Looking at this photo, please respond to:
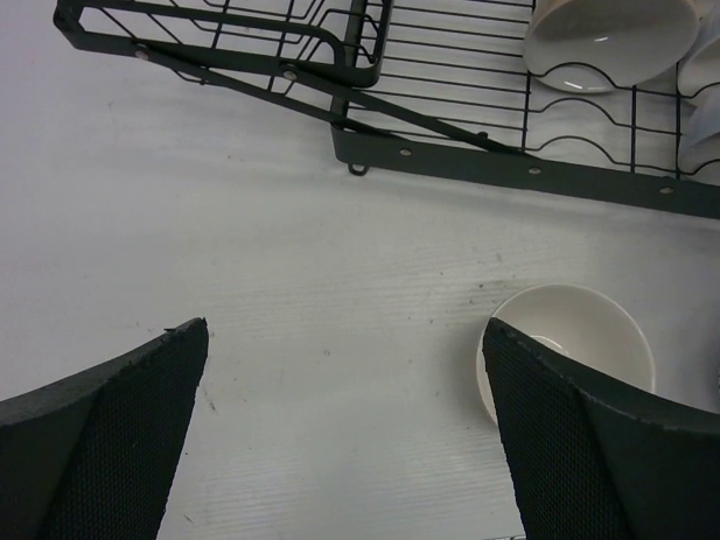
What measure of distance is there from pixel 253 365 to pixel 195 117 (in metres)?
0.226

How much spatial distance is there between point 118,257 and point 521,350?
358 millimetres

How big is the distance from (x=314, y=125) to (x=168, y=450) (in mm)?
338

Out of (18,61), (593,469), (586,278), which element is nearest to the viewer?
(593,469)

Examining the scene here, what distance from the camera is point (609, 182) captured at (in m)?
0.332

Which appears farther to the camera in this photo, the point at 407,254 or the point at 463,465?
the point at 407,254

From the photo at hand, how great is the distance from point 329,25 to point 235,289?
0.841ft

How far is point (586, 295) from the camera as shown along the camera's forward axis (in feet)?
1.008

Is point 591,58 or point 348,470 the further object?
point 591,58

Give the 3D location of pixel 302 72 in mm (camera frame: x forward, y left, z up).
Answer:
(276, 35, 119)

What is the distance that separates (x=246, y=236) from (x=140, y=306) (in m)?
0.102

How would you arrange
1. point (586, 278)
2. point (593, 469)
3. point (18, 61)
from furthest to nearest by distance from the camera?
point (18, 61) > point (586, 278) > point (593, 469)

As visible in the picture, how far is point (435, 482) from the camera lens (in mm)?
331

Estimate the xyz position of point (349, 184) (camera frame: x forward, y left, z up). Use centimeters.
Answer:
(38.9, 0.9, 7.2)

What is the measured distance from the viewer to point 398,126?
392 mm

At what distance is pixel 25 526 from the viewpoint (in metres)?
0.067

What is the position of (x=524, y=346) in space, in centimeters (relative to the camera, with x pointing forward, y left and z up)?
(11.4, -4.2, -1.9)

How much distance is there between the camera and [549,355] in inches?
4.23

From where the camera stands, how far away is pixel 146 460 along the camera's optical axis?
10.1 centimetres

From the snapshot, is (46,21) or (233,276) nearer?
(233,276)

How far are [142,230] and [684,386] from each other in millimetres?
452

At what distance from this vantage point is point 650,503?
66 millimetres

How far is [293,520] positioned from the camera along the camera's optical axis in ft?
1.070
